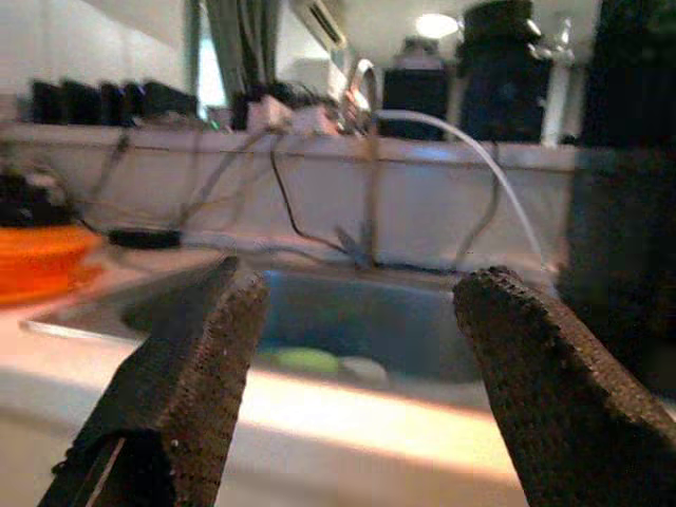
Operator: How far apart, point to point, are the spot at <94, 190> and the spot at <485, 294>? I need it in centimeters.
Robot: about 102 centimetres
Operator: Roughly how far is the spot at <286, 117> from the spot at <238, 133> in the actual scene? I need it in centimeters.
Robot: about 10 centimetres
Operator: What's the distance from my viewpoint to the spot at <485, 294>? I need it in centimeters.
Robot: about 9 centimetres
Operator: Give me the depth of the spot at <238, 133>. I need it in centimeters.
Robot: about 81 centimetres
